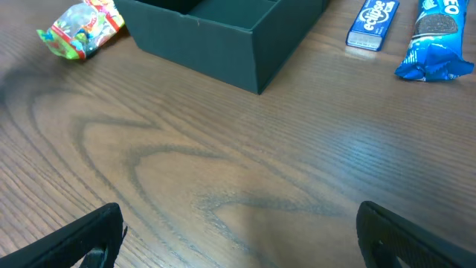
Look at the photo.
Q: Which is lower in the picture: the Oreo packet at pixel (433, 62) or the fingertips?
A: the fingertips
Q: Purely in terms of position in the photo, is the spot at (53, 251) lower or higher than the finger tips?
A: lower
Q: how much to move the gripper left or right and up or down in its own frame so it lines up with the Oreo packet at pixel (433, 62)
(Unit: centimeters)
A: 18.3 right, then 3.8 up
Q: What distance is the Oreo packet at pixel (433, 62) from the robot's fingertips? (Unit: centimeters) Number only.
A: 24.5
